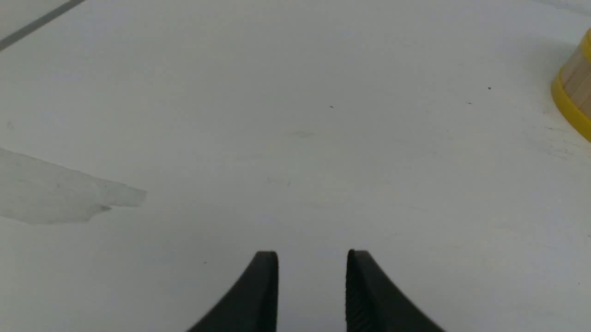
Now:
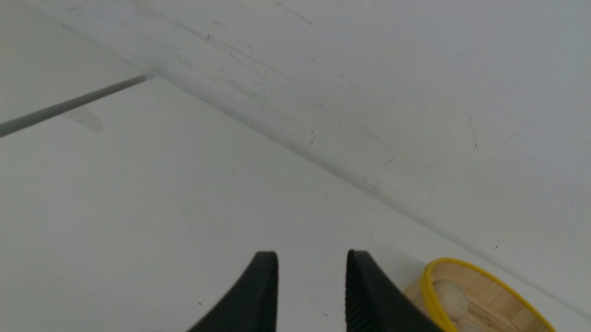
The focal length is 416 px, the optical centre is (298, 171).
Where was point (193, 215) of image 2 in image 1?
[303, 33]
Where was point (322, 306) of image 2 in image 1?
[468, 98]
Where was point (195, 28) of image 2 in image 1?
out of view
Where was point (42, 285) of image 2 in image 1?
[178, 107]
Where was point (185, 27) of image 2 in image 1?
out of view
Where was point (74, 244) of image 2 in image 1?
[195, 71]
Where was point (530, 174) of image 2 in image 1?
out of view
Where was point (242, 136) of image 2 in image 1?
out of view
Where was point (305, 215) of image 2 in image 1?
[426, 17]
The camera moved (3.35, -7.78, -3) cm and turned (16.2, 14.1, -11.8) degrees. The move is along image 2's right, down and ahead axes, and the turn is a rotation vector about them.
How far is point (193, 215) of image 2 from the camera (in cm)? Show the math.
In image 1: (303, 33)
Lens distortion: small
With the camera's turn undone = (303, 33) rotated by (-16.2, -14.1, 11.8) degrees = (217, 147)
Disparity in y = 147 − 215 = -68 px
Pixels from centre = 147 − 171 = -24 px
Depth = (focal length × move down − pixels from centre × move ahead) ÷ disparity = (416 × (-7.78) − (-24) × (-3)) ÷ (-68) = (-3236.48 − 72) ÷ (-68) = -3308.48 ÷ (-68) = 48.7 cm
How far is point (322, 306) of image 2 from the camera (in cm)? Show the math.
In image 1: (468, 98)
Lens distortion: small
With the camera's turn undone = (468, 98) rotated by (-16.2, -14.1, 11.8) degrees = (356, 241)
Disparity in y = 241 − 306 = -65 px
Pixels from centre = 241 − 171 = 70 px
Depth = (focal length × move down − pixels from centre × move ahead) ÷ disparity = (416 × (-7.78) − 70 × (-3)) ÷ (-65) = (-3236.48 − (-210)) ÷ (-65) = -3026.48 ÷ (-65) = 46.6 cm
